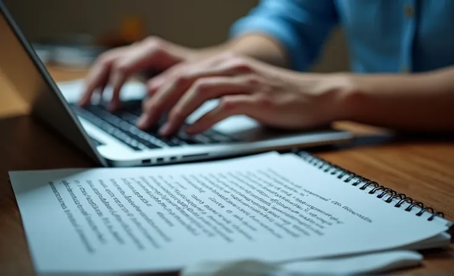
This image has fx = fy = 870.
Question: I'm trying to figure out if the notebook spiral binding or the shirt cuff is closer to the camera. Which?
Answer: the notebook spiral binding

